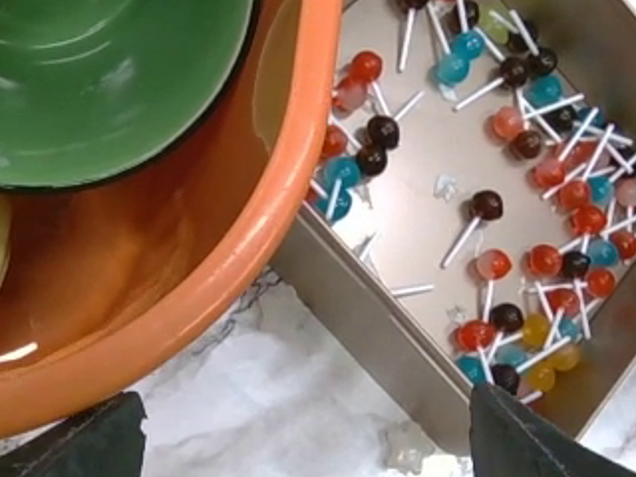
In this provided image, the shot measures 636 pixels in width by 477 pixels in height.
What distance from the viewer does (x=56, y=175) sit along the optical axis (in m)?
0.195

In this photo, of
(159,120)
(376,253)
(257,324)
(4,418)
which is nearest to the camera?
(4,418)

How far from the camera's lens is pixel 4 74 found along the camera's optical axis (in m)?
0.245

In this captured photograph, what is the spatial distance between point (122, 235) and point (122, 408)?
0.151 m

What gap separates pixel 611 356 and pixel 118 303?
199 mm

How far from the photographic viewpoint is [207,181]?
0.670ft

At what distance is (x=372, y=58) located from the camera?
34.2 cm

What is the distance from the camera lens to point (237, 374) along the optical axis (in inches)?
11.96

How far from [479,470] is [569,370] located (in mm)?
218

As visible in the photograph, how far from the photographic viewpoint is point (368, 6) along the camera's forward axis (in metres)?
0.364

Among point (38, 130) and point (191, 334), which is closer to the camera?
point (191, 334)

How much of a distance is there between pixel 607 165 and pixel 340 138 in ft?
0.462

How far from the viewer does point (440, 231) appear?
350 mm

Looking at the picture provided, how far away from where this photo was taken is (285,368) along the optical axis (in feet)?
1.021

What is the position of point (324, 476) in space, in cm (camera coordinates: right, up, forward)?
(0.3, -9.5, 30.6)

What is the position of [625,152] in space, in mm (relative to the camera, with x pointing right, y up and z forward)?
(152, 42, 386)

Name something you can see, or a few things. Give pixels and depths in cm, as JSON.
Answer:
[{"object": "orange basket", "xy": [269, 199], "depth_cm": 14.2}]

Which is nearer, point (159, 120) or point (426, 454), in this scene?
point (159, 120)
